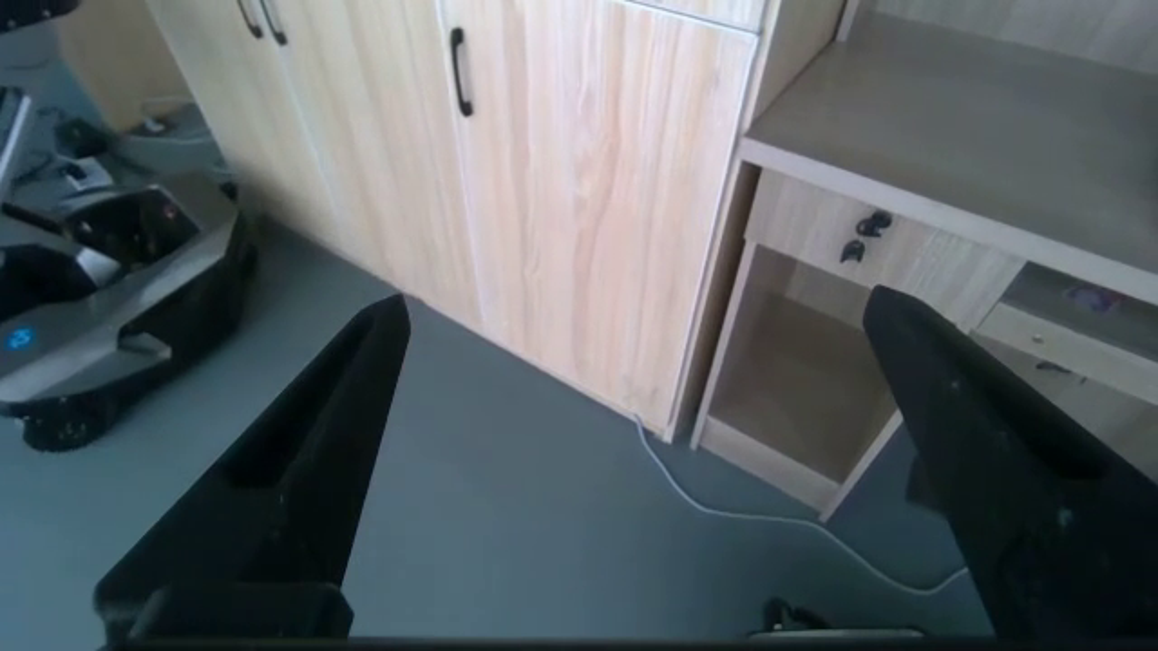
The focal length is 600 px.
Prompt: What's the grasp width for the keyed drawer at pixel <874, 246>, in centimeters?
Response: 8.4

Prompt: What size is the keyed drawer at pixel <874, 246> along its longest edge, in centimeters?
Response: 27.3

